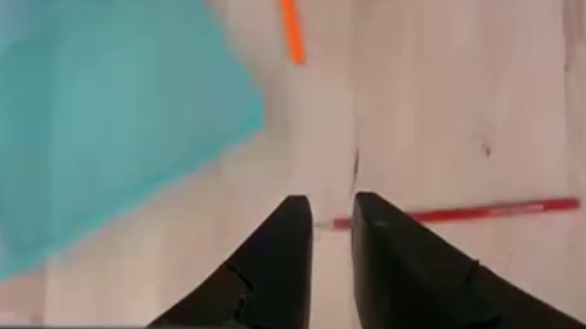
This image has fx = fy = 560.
Question: Where along the depth axis is the red pencil at 455,214, counting from the camera, in mm? Digits only.
Answer: 388

Question: Taking pixel 383,223 as the reference, how far behind it is pixel 259,100 in depth, in mm? Digits only.
Answer: 319

Question: Guess how far pixel 529,190 is from the lens. Answer in mm. Digits only.
Answer: 381

Question: Tell me the distance between the red pencil at 455,214 and pixel 259,100. Answer in mm. Digits only.
Answer: 161

Question: Would you say pixel 121,271 sits under 210 mm away from the camera? Return a boolean.
Answer: false

